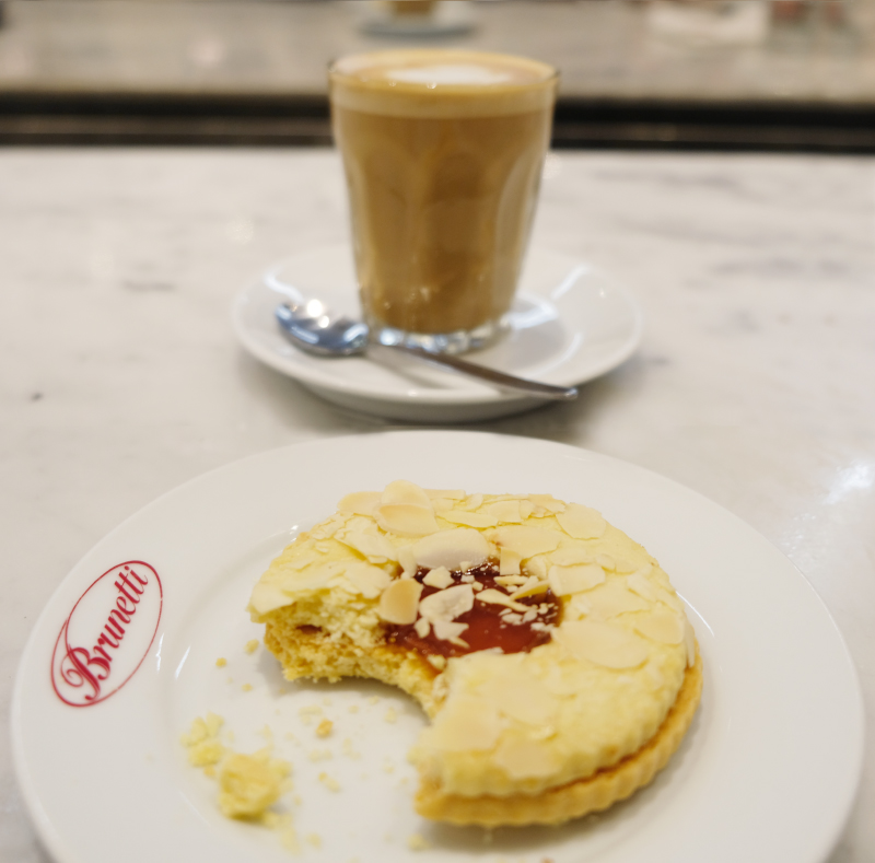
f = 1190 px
[request] Can you estimate how far the almond slice @ (603,643) is from the almond tart @ (496,644)?
A. 45 mm
B. 24 mm
[reply] B. 24 mm
[request] Work out how far the teaspoon on saucer is from the camera's viewpoint.
A. 1127 mm
B. 383 mm
C. 223 mm
D. 657 mm
[reply] B. 383 mm
[request] the surface at (474,249) or the almond slice @ (603,643) nearer to camera
A. the surface at (474,249)
B. the almond slice @ (603,643)
[reply] B. the almond slice @ (603,643)
[request] Depth to the almond tart @ (496,644), please.
A. 270 mm
B. 170 mm
[reply] A. 270 mm
[request] Which is at less depth: the glass of latte @ (441,187) or the tart base @ (419,684)?
A. the glass of latte
B. the tart base
[reply] B. the tart base
[request] How far away does the surface at (527,641) sit from the point where this was shot?
A. 270 mm
B. 529 mm
[reply] A. 270 mm
[request] What depth would a depth sensor at the camera report for the surface at (613,680)?
A. 430 mm
B. 156 mm
C. 259 mm
D. 716 mm
[reply] C. 259 mm
[request] What's the distance from my viewpoint to the surface at (847,678)?
A. 406 mm
B. 261 mm
[reply] B. 261 mm
